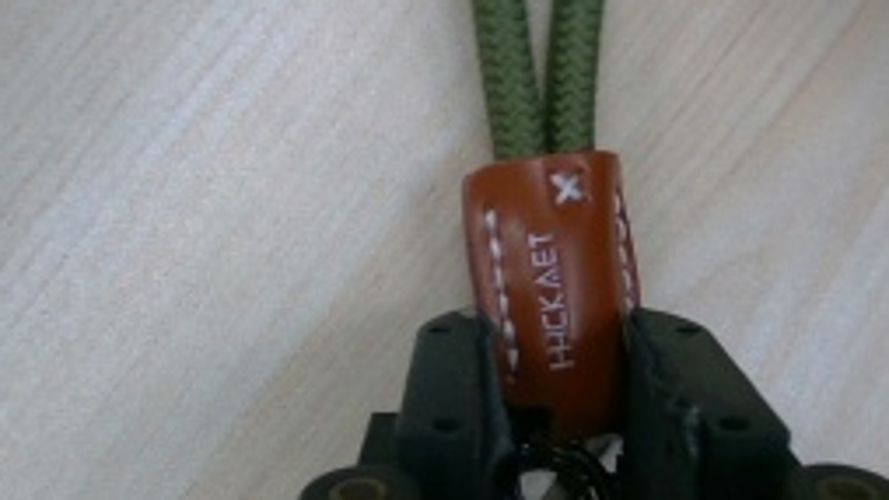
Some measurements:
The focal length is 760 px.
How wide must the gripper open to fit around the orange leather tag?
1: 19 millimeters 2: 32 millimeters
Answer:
1
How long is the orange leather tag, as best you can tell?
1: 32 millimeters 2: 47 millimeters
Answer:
1
